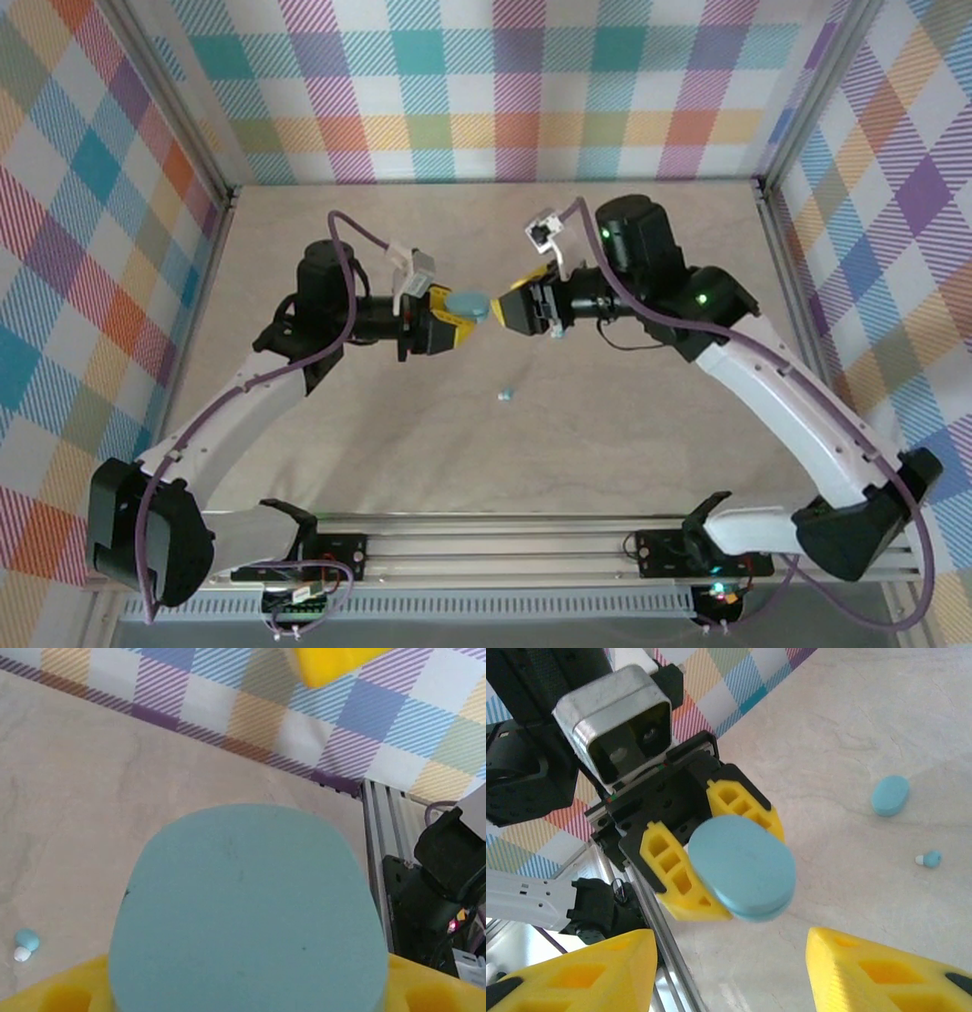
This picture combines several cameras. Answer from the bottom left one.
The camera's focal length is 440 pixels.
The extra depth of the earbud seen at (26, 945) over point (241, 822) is 10.6 in.
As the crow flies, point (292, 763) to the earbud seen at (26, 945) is 22.0 in.
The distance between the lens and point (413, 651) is 25.5 in.
